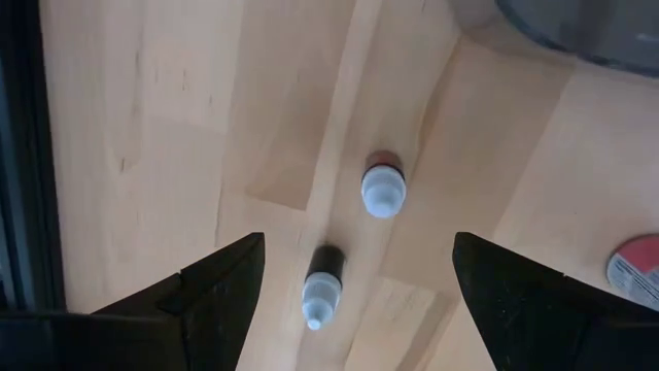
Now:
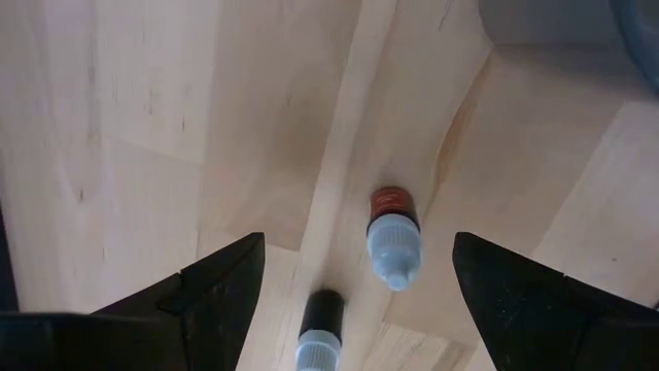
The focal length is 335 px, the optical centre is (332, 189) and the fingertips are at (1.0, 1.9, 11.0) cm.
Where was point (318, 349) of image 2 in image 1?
[322, 285]
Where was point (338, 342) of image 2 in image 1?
[338, 283]
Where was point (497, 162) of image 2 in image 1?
[470, 129]
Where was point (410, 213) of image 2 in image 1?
[398, 171]
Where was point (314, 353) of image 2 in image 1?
[318, 288]
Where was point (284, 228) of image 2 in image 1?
[293, 190]
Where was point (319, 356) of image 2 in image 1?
[322, 289]
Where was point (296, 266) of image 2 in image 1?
[303, 223]
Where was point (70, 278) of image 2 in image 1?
[109, 243]
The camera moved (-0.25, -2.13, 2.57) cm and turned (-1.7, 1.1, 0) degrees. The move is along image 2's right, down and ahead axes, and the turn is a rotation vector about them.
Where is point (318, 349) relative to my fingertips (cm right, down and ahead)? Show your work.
In image 1: (322, 285)
Lens distortion: small
Corrected for the turn = (322, 285) rotated by (1.7, -1.1, 0) degrees = (316, 274)
Shift in y = 274 − 349 = -75 px
Pixels from centre = 274 − 189 = 85 px
Depth = (focal length × move down − pixels from centre × move ahead) ÷ shift = (335 × (-2.13) − 85 × 2.57) ÷ (-75) = (-713.55 − 218.45) ÷ (-75) = -932 ÷ (-75) = 12.4 cm
Right of the camera = (x − centre x) × depth ÷ focal length = (318 − 332) × 12.4 ÷ 335 = -0.5 cm
Down from the camera = (y − centre y) × depth ÷ focal length = (349 − 189) × 12.4 ÷ 335 = 5.9 cm
From the fingertips = (right, down, depth) − fingertips = (-0.5, 5.9, 12.4) − (1.0, 1.9, 11.0) = (-1.5, 4.0, 1.4) cm
Between the fingers? no
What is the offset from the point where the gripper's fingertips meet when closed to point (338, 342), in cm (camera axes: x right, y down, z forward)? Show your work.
In image 1: (338, 283)
Lens distortion: small
Corrected for the turn = (338, 283) rotated by (1.7, -1.1, 0) degrees = (332, 272)
Shift in y = 272 − 342 = -70 px
Pixels from centre = 272 − 189 = 83 px
Depth = (focal length × move down − pixels from centre × move ahead) ÷ shift = (335 × (-2.13) − 83 × 2.57) ÷ (-70) = (-713.55 − 213.31) ÷ (-70) = -926.86 ÷ (-70) = 13.2 cm
Right of the camera = (x − centre x) × depth ÷ focal length = (338 − 332) × 13.2 ÷ 335 = 0.2 cm
Down from the camera = (y − centre y) × depth ÷ focal length = (342 − 189) × 13.2 ÷ 335 = 6.0 cm
From the fingertips = (right, down, depth) − fingertips = (0.2, 6.0, 13.2) − (1.0, 1.9, 11.0) = (-0.8, 4.1, 2.2) cm
Between the fingers? no
